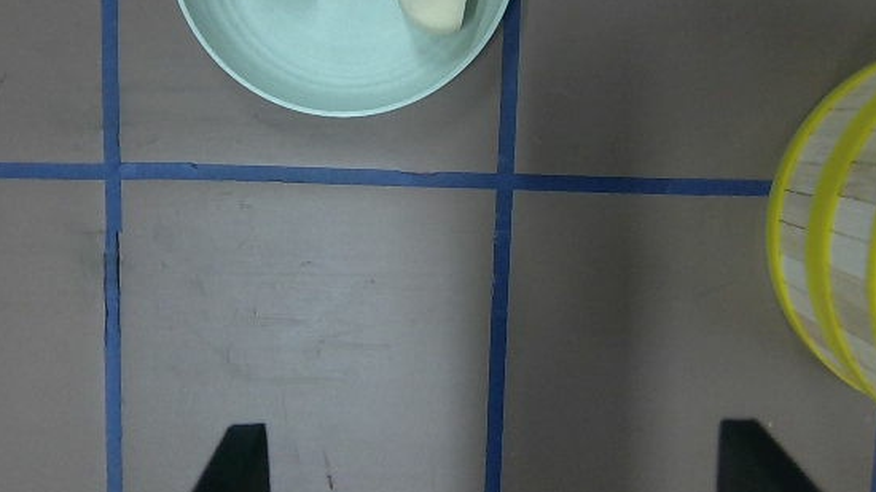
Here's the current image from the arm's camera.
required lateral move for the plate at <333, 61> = left
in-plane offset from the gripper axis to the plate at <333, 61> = 7.1 centimetres left / 9.5 centimetres up
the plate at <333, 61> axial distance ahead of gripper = 29.0 centimetres
